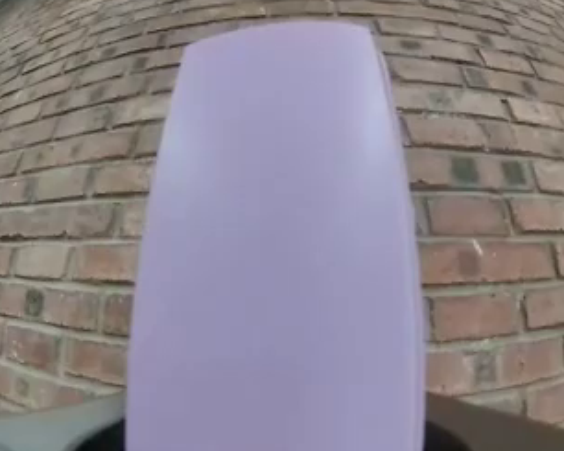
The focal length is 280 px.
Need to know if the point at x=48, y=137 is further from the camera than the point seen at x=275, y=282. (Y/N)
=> Y.
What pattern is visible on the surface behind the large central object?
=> It shows staggered rows of reddish-brown bricks separated by darker mortar lines.
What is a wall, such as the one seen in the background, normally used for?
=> A wall is normally used to enclose, divide or support a space.
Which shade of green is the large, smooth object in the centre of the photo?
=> It is pale purple, not green.
